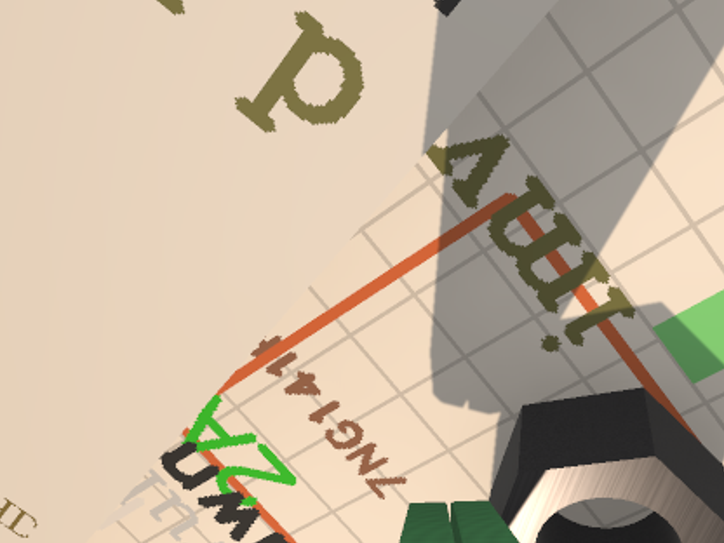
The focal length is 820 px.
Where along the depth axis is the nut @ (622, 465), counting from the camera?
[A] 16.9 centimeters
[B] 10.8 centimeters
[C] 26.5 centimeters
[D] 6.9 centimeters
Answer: [B]
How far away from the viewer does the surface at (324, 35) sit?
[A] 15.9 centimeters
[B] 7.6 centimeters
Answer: [B]
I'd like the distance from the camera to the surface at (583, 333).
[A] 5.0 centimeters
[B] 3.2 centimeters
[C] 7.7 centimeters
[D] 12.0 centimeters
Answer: [D]
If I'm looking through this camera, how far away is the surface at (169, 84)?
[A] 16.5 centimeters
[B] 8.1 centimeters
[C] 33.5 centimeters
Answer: [B]
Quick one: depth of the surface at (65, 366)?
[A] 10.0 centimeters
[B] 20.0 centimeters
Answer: [A]
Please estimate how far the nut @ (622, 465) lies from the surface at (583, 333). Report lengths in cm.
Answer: 2.1 centimeters
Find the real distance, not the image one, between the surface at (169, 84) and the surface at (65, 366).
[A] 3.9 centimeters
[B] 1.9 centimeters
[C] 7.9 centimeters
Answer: [A]
